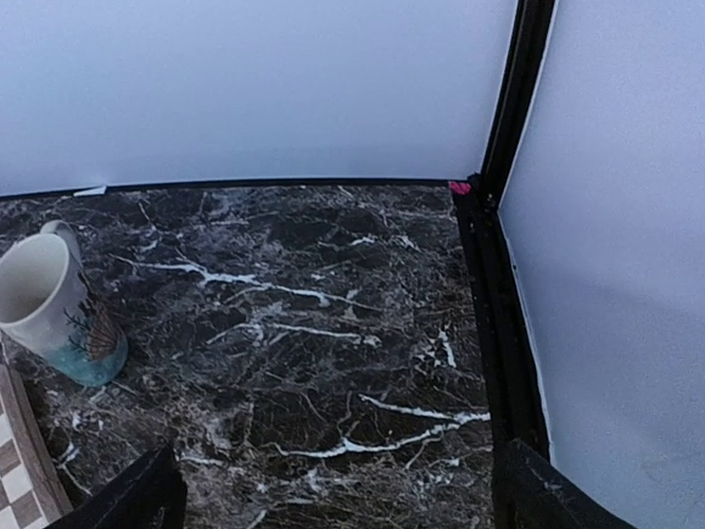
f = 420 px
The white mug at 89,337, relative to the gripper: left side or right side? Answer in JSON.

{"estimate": "left"}

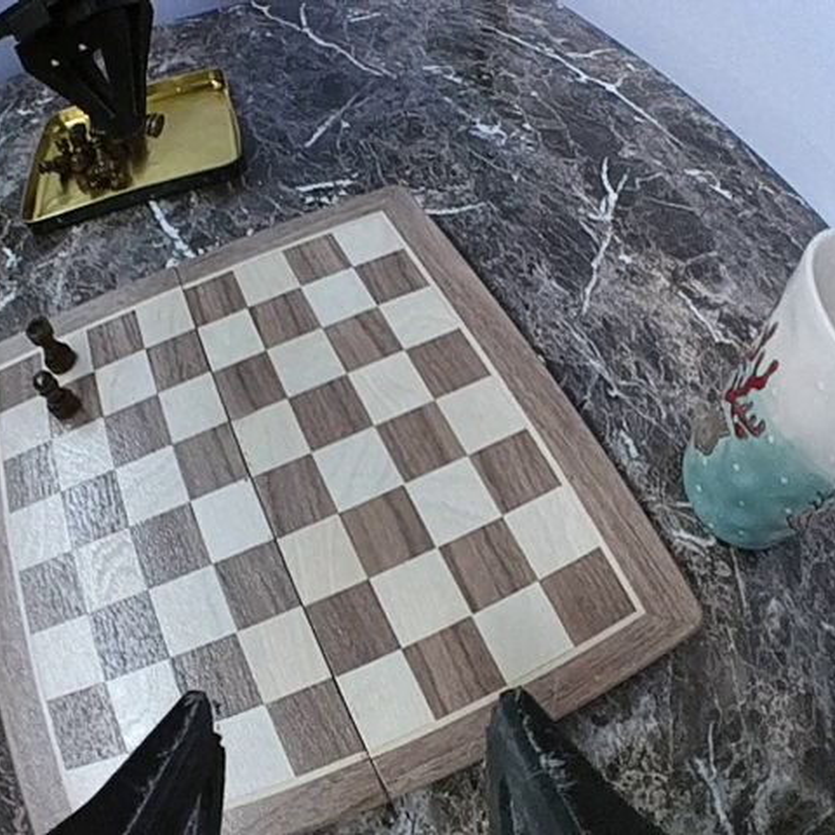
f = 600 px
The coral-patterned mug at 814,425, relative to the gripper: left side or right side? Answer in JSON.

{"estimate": "right"}

